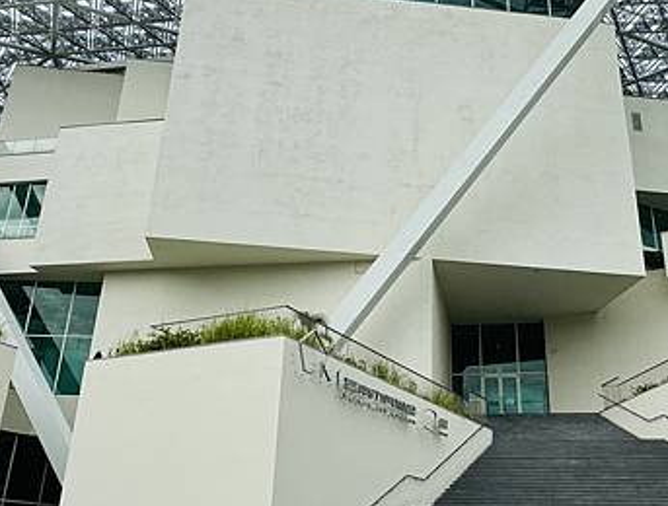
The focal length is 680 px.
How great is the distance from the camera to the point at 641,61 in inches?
1262

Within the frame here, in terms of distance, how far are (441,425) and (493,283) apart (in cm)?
758

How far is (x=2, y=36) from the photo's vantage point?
3077cm

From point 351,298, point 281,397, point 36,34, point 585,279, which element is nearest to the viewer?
point 281,397

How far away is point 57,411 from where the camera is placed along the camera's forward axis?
1683cm

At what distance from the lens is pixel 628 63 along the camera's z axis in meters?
31.7

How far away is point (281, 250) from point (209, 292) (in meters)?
2.87

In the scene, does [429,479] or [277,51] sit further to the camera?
[277,51]

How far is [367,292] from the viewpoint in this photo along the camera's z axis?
1723 cm

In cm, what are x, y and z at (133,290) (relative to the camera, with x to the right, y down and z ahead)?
(-605, 114, 2133)

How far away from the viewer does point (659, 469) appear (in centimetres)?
1380

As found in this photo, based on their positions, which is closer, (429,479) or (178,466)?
(178,466)

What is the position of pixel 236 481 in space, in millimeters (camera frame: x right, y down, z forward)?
(-1368, 3266, 9989)

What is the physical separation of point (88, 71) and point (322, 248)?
19.0 m

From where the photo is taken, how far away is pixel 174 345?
11911 millimetres

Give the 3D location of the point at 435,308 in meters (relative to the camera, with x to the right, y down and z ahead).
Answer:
(2.95, 1.60, 19.65)

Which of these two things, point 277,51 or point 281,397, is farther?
point 277,51

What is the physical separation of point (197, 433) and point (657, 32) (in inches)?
1113

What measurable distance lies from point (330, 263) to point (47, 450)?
854cm

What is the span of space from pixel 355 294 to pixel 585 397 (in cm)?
1114

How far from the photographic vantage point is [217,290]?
810 inches

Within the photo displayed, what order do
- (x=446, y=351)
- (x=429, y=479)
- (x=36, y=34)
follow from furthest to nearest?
1. (x=36, y=34)
2. (x=446, y=351)
3. (x=429, y=479)

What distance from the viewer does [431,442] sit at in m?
14.1
